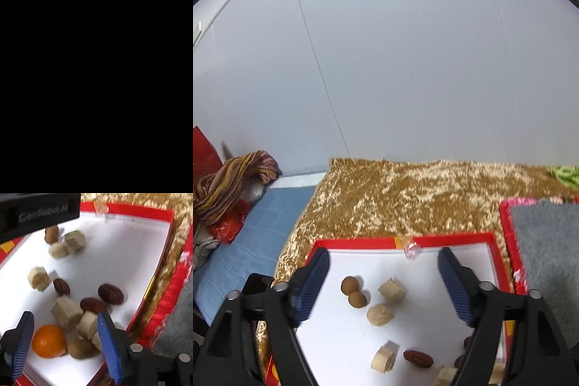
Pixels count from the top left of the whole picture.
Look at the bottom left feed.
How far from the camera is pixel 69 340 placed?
0.151 meters

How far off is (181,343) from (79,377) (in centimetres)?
9.6

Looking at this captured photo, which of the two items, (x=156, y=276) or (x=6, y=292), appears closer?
(x=156, y=276)

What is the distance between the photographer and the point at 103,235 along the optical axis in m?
0.239

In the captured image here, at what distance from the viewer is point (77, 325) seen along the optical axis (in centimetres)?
16.3

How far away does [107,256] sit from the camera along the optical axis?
21.4cm

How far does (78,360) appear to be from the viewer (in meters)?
0.152

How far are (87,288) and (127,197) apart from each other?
188 mm

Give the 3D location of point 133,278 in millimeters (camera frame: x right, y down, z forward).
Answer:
(42, -12, 186)

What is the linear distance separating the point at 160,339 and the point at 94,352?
2.43 inches

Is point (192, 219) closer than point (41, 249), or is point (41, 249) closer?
point (192, 219)

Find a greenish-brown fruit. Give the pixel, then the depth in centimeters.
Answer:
[81, 349], 14.5 centimeters

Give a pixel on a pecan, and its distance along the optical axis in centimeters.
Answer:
(62, 286), 18.8 centimeters

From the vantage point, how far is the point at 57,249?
228 mm

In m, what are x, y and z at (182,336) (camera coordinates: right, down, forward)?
(0.077, 0.042, 0.132)

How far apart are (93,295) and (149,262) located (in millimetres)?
76

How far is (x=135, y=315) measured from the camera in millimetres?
137

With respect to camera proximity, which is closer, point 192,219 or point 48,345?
point 48,345

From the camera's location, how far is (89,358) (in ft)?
0.496
